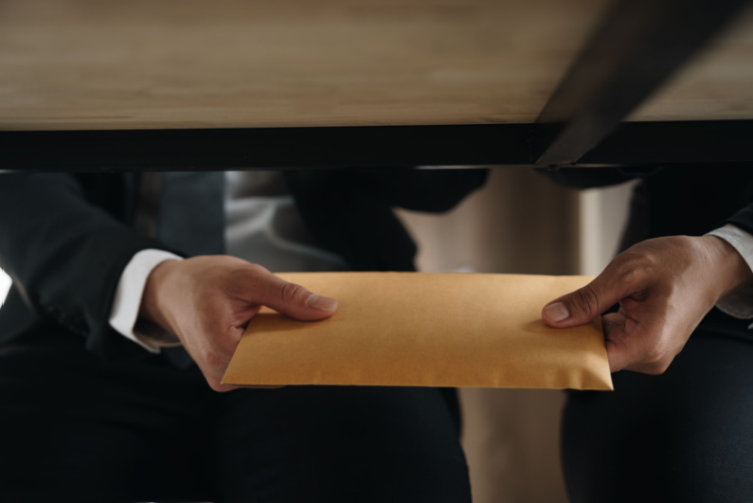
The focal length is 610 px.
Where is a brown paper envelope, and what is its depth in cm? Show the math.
Position in the image: (424, 335)
Edges: (242, 338), (600, 332)
Size in pixels = √((600 − 242)² + (338 − 332)²) = 358 px
Real size ≈ 24.0 cm
Depth = focal length × real size / size in pixels = 610 × 24.0 / 358 = 40.9 cm
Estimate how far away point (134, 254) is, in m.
0.533
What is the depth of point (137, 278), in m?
0.527
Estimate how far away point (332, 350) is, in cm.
39.8
